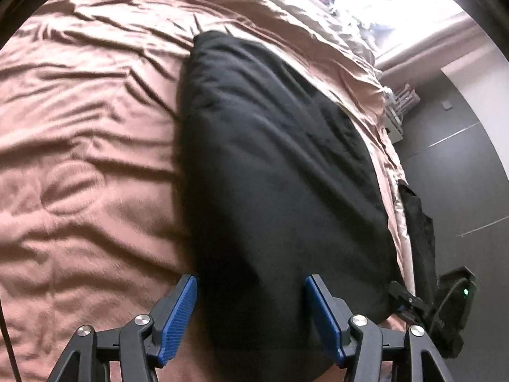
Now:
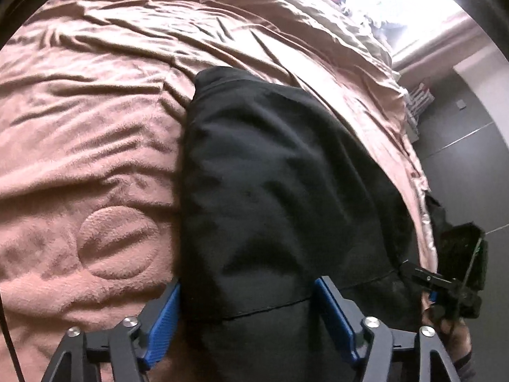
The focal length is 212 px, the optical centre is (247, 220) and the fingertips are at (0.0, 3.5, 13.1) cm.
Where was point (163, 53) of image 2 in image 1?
[135, 45]
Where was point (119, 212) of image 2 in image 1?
[76, 165]
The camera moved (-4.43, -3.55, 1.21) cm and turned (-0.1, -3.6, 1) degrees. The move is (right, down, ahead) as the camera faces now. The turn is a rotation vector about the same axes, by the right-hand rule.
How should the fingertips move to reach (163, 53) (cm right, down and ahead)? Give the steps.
Match in image 1: (135, 45)
Lens distortion: too large to triangulate
Depth by eye: about 17.3 cm
Right of the camera: about -9.6 cm
Down from the camera: about -19.2 cm
Offset = (right, down, depth) - fingertips = (-9.6, -19.2, 17.3) - (0.0, 3.5, 13.1) = (-9.6, -22.7, 4.2) cm
Between the fingers? no
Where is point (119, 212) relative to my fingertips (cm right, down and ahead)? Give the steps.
Match in image 1: (76, 165)
Lens distortion: too large to triangulate
Depth by eye: about 11.6 cm
Right of the camera: about -8.0 cm
Down from the camera: about -0.5 cm
Offset = (right, down, depth) - fingertips = (-8.0, -0.5, 11.6) - (0.0, 3.5, 13.1) = (-8.0, -4.0, -1.5) cm
Between the fingers? no
